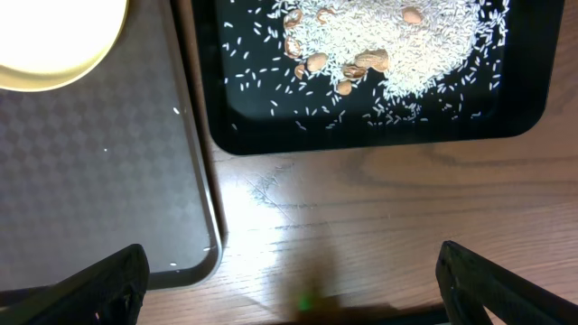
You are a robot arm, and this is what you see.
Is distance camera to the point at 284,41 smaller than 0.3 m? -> Yep.
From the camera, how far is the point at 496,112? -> 0.27 m.
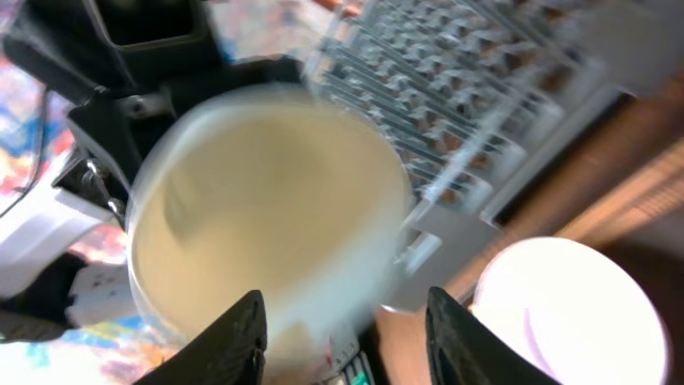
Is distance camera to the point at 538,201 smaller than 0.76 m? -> Yep.
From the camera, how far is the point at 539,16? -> 0.36 m.
